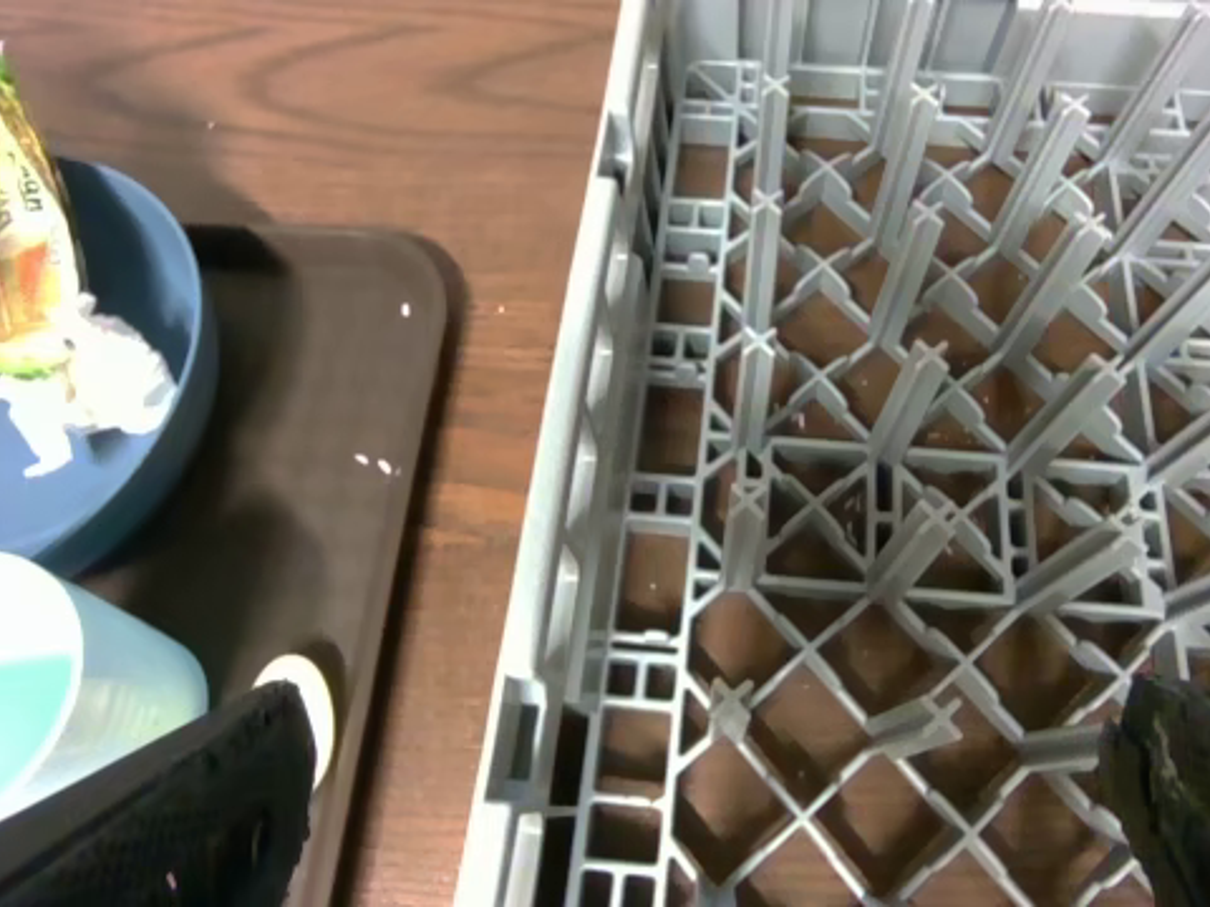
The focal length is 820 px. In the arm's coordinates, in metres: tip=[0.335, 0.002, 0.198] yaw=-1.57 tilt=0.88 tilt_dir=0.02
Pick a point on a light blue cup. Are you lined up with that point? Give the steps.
Light blue cup: pixel (31, 706)
Spot straight below the gripper: (711, 811)
Gap right in the picture ≈ -0.226 m
Gap up in the picture ≈ 0.028 m
Picture right, in the arm's axes = (cos(yaw), sin(yaw)) = (cos(-1.57), sin(-1.57)) = (0.001, -1.000)
Picture up, in the arm's axes = (-sin(yaw), cos(yaw)) = (1.000, 0.001)
Move = gap right × picture right + gap up × picture up = -0.226 × (0.001, -1.000) + 0.028 × (1.000, 0.001) = (0.028, 0.226) m
Goal = tip + move = (0.335, 0.002) + (0.028, 0.226) = (0.363, 0.228) m
Length of the move = √(0.028² + 0.226²) = 0.228 m
Lined up (within 0.02 m)? 0.228 ≥ 0.02, so no
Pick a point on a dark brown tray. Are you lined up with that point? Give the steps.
Dark brown tray: pixel (255, 570)
Spot straight below the gripper: (711, 811)
Gap right in the picture ≈ -0.177 m
Gap up in the picture ≈ 0.083 m
Picture right, in the arm's axes = (cos(yaw), sin(yaw)) = (cos(-1.57), sin(-1.57)) = (0.001, -1.000)
Picture up, in the arm's axes = (-sin(yaw), cos(yaw)) = (1.000, 0.001)
Move = gap right × picture right + gap up × picture up = -0.177 × (0.001, -1.000) + 0.083 × (1.000, 0.001) = (0.083, 0.177) m
Goal = tip + move = (0.335, 0.002) + (0.083, 0.177) = (0.418, 0.179) m
Length of the move = √(0.083² + 0.177²) = 0.195 m
Lined up (within 0.02 m)? 0.195 ≥ 0.02, so no
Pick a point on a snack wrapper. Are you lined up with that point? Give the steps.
Snack wrapper: pixel (18, 290)
Spot straight below the gripper: (711, 811)
Gap right in the picture ≈ -0.269 m
Gap up in the picture ≈ 0.180 m
Picture right, in the arm's axes = (cos(yaw), sin(yaw)) = (cos(-1.57), sin(-1.57)) = (0.001, -1.000)
Picture up, in the arm's axes = (-sin(yaw), cos(yaw)) = (1.000, 0.001)
Move = gap right × picture right + gap up × picture up = -0.269 × (0.001, -1.000) + 0.180 × (1.000, 0.001) = (0.180, 0.269) m
Goal = tip + move = (0.335, 0.002) + (0.180, 0.269) = (0.515, 0.271) m
Length of the move = √(0.180² + 0.269²) = 0.324 m
Lined up (within 0.02 m)? 0.324 ≥ 0.02, so no
